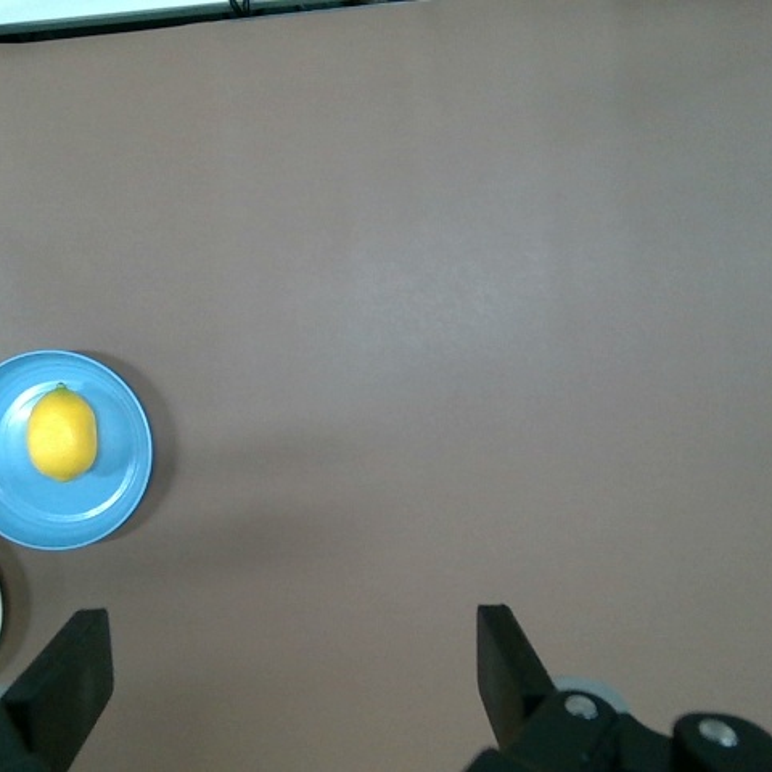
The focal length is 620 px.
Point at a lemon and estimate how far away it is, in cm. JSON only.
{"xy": [63, 422], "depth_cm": 57.0}
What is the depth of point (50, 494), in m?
0.63
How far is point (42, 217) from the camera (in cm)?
62.5
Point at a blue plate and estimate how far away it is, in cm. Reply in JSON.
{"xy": [34, 510], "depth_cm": 62.7}
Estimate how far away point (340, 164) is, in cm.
62.0
